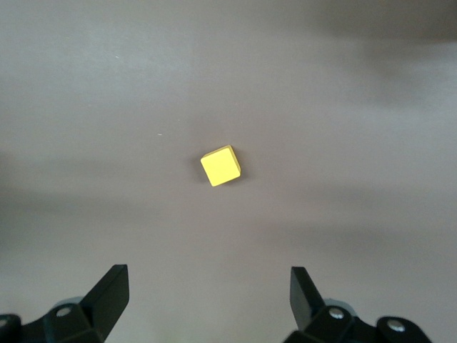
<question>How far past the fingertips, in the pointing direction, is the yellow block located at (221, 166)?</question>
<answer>28.0 centimeters</answer>
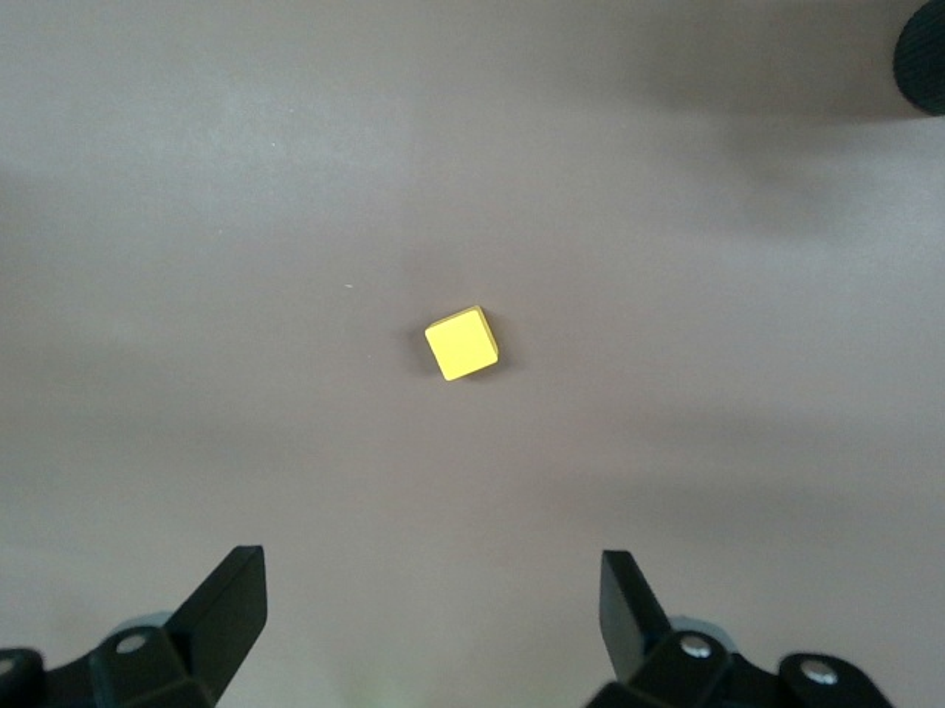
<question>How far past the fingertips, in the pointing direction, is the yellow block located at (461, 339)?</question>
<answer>33.5 centimeters</answer>
